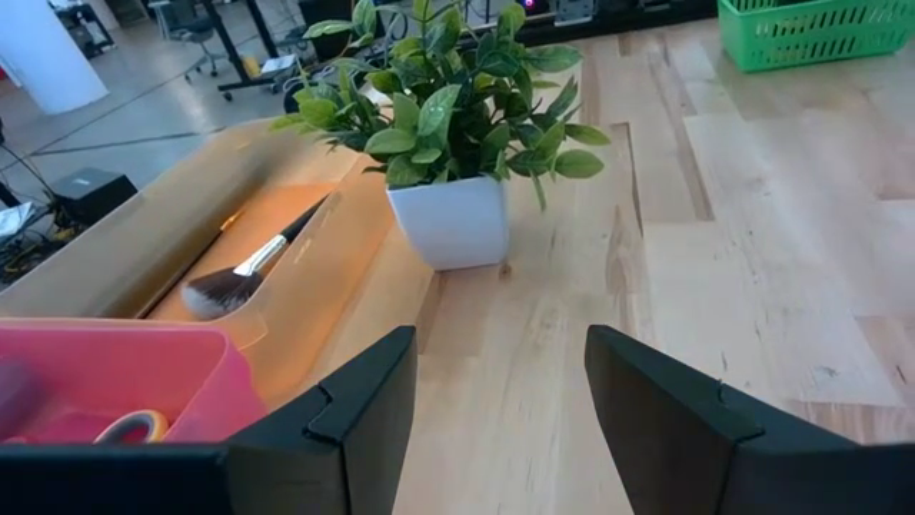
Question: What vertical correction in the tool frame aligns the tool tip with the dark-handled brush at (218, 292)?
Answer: 2.8 inches down

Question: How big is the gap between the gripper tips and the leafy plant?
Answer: around 6.6 inches

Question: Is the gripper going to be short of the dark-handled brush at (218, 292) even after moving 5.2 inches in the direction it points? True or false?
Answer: true

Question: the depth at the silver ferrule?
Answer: around 13.9 inches

